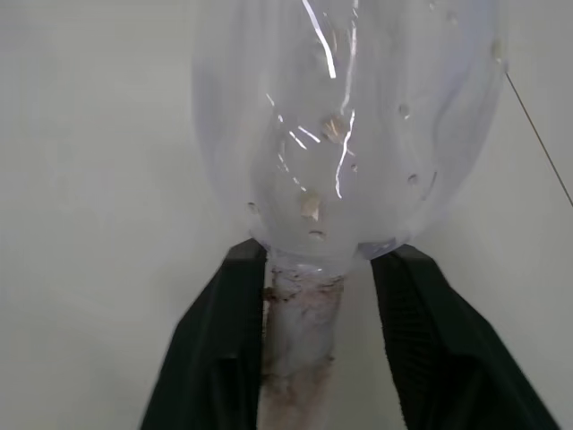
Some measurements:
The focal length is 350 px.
Input: I'm checking: point (408, 303) further than 40 mm from the camera?
Output: yes
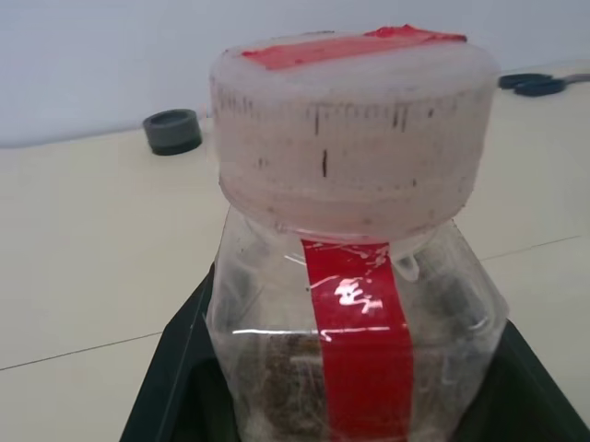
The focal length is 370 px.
Input: I'm checking: point (150, 374) further than 94 mm from the camera?
Output: no
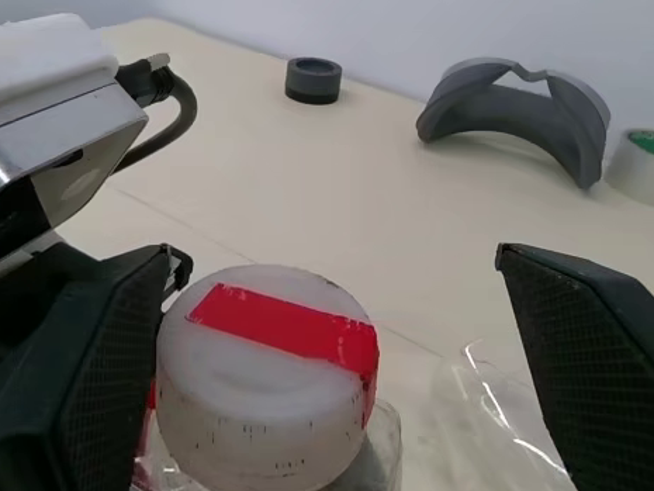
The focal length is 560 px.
Input: I'm checking: point (345, 315) further than 200 mm from the camera?
Output: no
